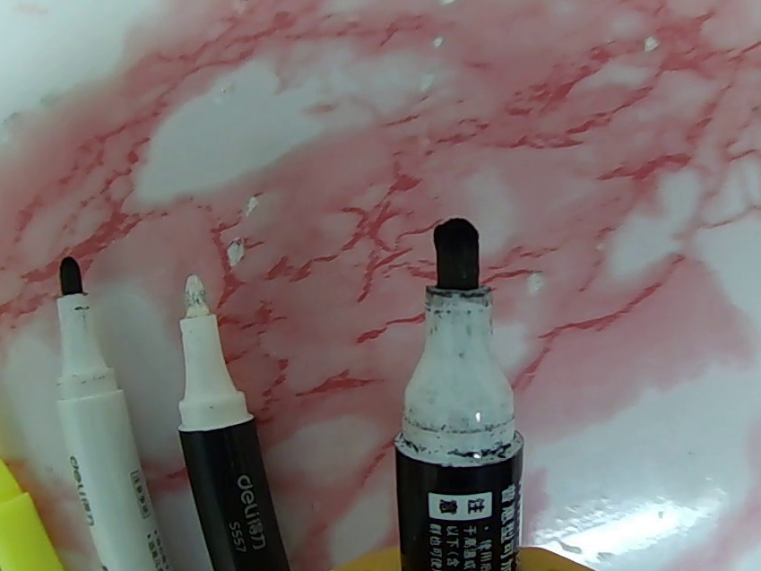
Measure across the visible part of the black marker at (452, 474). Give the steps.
True size ≈ 1.4 cm
Edge pixels: (395, 474), (521, 474)
Size in pixels = 521 - 395 = 126 px
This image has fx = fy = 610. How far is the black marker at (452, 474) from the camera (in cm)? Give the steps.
Depth = focal length * true size / size in pixels = 610 * 1.4 / 126 = 6.8 cm
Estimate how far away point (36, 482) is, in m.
0.10
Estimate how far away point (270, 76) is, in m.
0.11
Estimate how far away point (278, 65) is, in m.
0.11
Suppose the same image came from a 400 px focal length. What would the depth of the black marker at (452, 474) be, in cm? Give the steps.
Depth = focal length * true size / size in pixels = 400 * 1.4 / 126 = 4.4 cm
